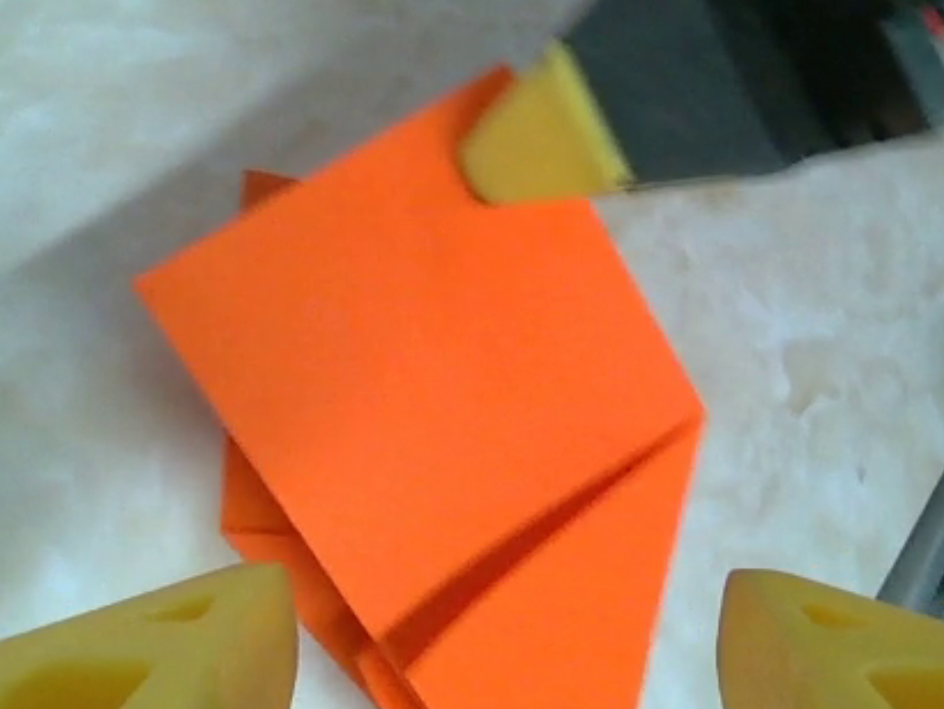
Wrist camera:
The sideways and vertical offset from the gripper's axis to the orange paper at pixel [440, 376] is 0.015 m to the left and 0.038 m down.
